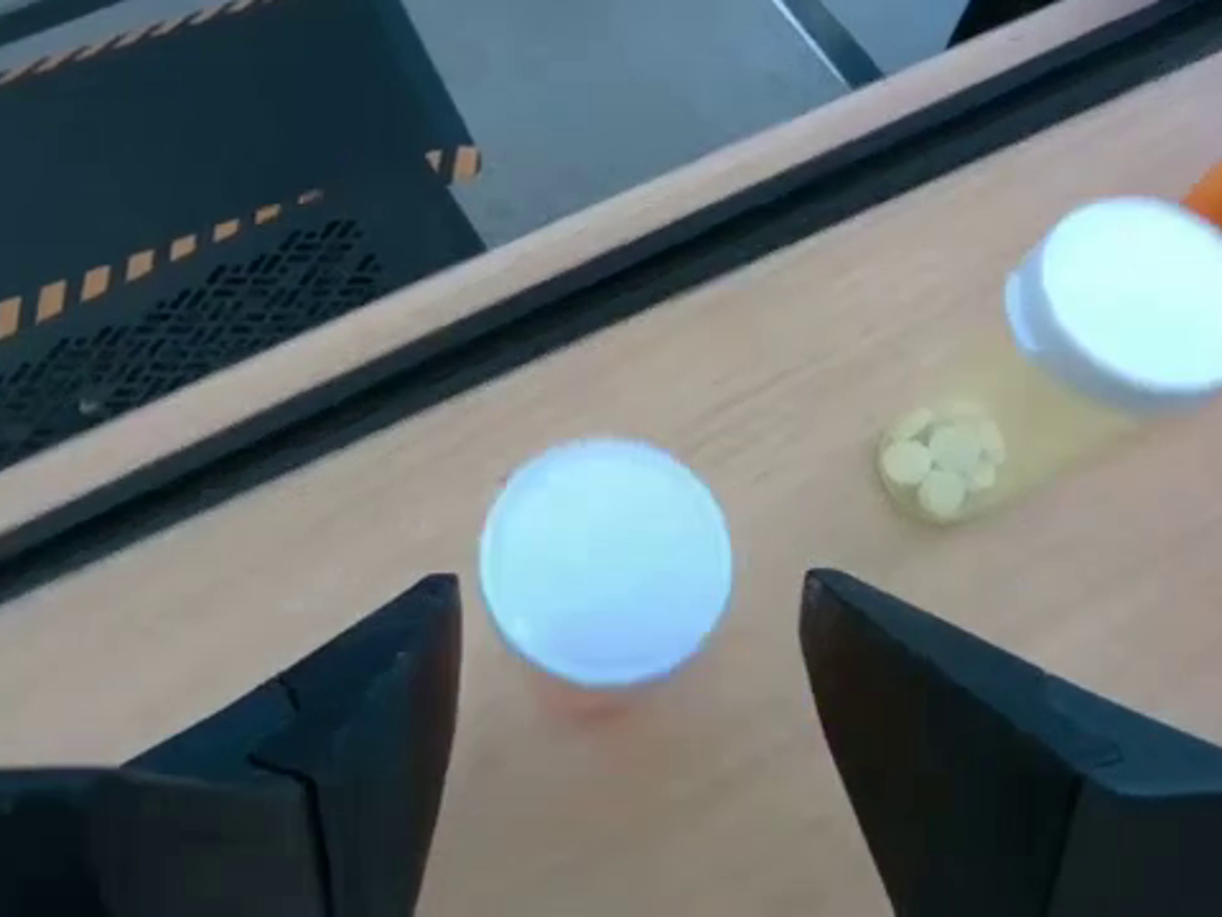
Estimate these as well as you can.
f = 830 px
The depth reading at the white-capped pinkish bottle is 8.3cm.
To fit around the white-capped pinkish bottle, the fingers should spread 2.6cm.
